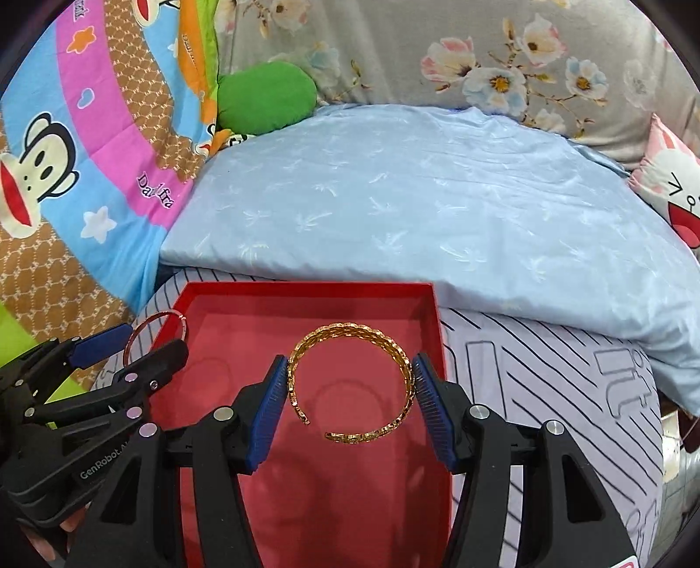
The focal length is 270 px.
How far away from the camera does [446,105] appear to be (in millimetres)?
707

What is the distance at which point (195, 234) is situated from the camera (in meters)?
0.321

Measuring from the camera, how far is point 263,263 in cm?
27.4

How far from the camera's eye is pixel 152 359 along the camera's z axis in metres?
0.109

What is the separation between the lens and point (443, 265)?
0.814 ft

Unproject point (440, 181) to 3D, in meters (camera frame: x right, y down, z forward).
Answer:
(0.134, -0.171, 0.370)

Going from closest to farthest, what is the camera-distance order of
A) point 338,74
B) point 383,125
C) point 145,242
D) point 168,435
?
1. point 168,435
2. point 145,242
3. point 383,125
4. point 338,74

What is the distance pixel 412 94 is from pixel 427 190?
63.9cm

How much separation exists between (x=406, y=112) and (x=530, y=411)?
0.834 m

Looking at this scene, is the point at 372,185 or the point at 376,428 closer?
the point at 376,428

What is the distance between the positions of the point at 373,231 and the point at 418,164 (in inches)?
8.57

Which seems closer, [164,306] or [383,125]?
[164,306]

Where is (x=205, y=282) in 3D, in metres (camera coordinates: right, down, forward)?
(-0.145, -0.011, 0.243)

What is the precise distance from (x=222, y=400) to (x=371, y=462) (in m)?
0.136

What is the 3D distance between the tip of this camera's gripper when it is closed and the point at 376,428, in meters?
0.085

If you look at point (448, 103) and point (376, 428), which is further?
point (448, 103)

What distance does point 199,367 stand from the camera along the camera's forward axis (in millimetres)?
228

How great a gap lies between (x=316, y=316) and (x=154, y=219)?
343 mm

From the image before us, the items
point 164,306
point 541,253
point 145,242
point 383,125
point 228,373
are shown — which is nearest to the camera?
point 228,373

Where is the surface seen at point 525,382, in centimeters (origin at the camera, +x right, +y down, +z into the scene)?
(15.0, 7.6, 19.0)

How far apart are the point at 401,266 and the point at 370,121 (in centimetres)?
61.7

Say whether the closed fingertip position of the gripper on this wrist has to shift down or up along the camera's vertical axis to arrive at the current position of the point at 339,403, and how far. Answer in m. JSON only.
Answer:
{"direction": "down", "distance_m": 0.049}

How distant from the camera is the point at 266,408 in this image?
8.2 cm

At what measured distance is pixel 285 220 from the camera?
1.047 ft

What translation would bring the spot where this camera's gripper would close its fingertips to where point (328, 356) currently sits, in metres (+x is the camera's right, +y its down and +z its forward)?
(-0.021, 0.017, 0.101)

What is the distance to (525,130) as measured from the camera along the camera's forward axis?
0.599m

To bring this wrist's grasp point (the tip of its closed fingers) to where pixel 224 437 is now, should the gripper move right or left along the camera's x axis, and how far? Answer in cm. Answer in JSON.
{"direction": "left", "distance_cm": 3.8}
